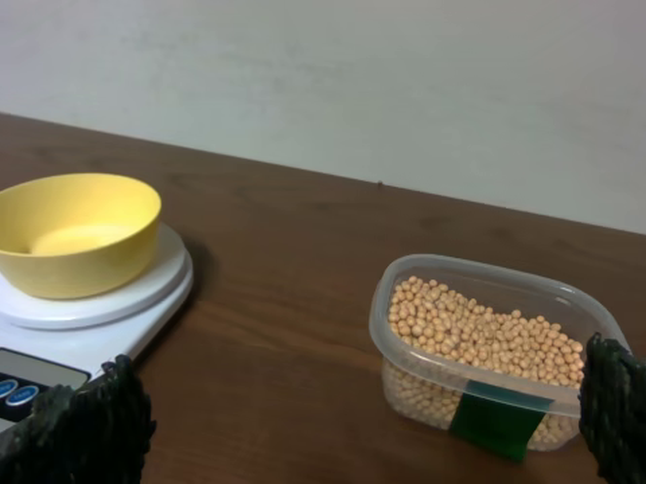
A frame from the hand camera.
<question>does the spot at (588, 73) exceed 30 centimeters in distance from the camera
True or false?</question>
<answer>True</answer>
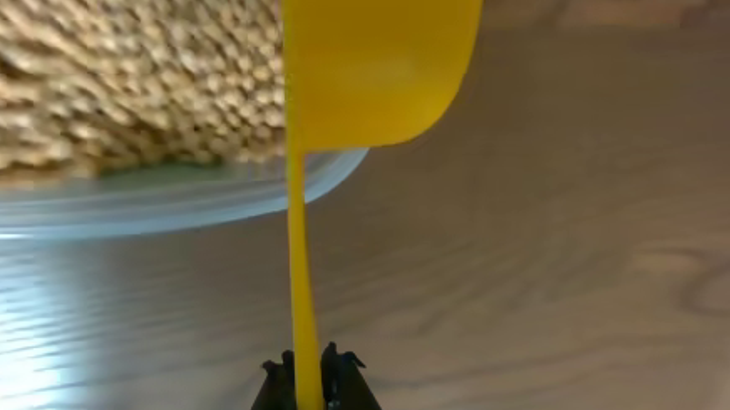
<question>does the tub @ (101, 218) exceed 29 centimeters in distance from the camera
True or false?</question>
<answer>False</answer>
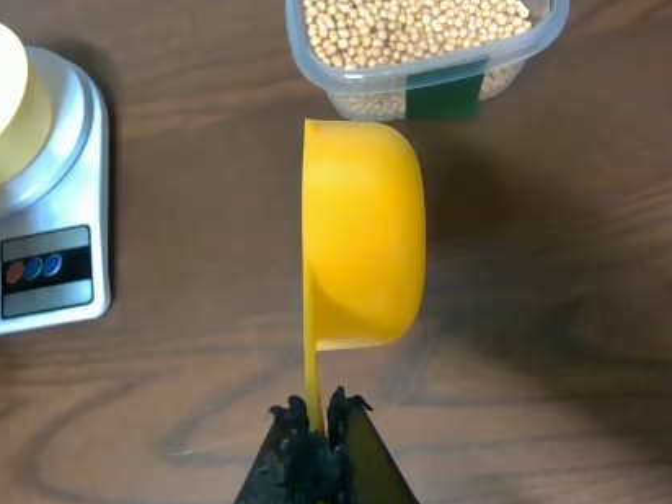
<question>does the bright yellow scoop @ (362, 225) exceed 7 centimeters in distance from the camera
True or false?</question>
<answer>True</answer>
